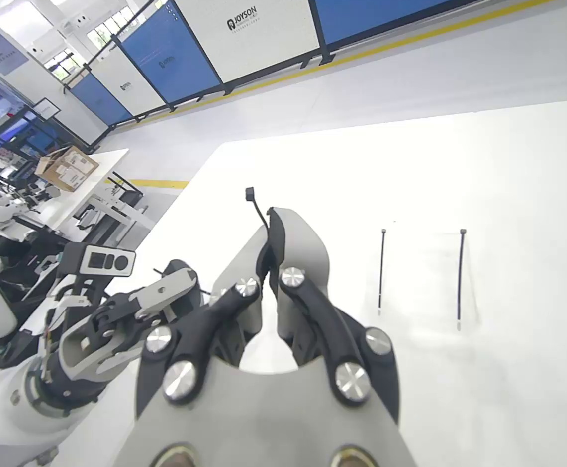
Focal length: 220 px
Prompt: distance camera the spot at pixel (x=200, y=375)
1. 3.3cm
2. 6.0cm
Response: 2.

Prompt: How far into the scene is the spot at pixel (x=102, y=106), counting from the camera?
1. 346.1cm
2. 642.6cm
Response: 1.

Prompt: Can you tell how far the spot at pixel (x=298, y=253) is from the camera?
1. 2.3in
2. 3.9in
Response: 2.

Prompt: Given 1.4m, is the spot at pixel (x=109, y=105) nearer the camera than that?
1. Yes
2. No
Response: 2.

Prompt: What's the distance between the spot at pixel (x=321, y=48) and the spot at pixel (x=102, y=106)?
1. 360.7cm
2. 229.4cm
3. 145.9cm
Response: 1.

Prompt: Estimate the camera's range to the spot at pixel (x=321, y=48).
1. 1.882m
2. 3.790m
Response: 1.

